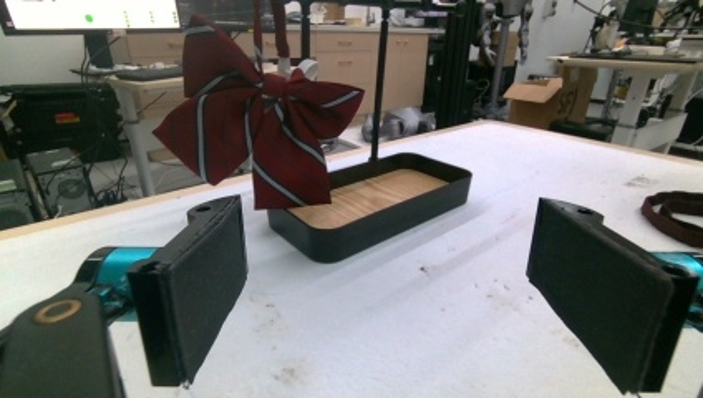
What's the camera's distance to the point at (67, 78)? I need it in centimetres.
239.7 cm
I'd like the distance from the camera to the point at (221, 101). I need it in centimetres.
25.8 cm
How far is the point at (373, 276) from where the picture was taken? I need it in centimetres.
26.3 cm
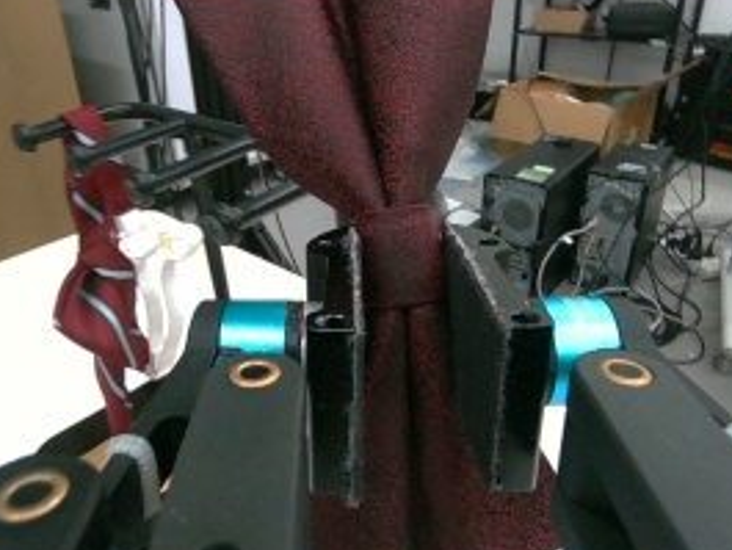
What's the camera's distance to the point at (222, 269)? I need it in centimetres.
28.8 cm
I'd like the distance from the camera to the point at (89, 402). I need it in centimetres.
37.6 cm
How far is the point at (581, 183) from where the picture was taken? I need it in centimetres.
159.6 cm
